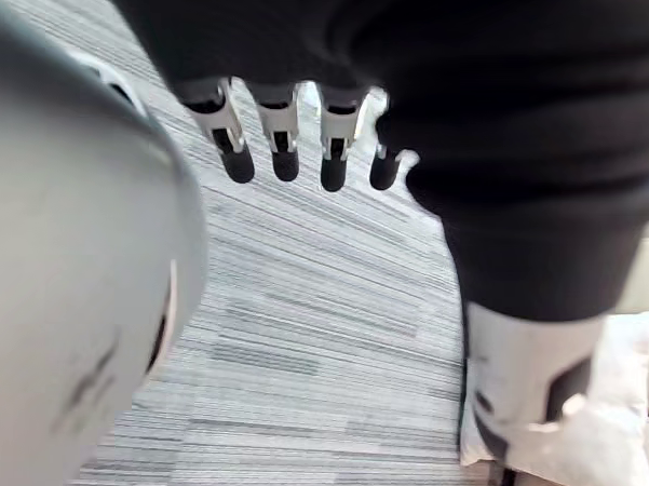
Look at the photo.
- What depth would a depth sensor at the camera report for the spot near <582, 432>? Report lengths in mm.
- 658 mm.
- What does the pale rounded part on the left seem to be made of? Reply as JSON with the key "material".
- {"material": "plastic"}
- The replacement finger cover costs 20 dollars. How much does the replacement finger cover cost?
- The replacement finger cover costs 20 dollars.
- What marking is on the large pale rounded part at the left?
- A dark smudge or scuff
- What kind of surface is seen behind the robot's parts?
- It is a grey floor or carpet-like surface covered in thin streaks.
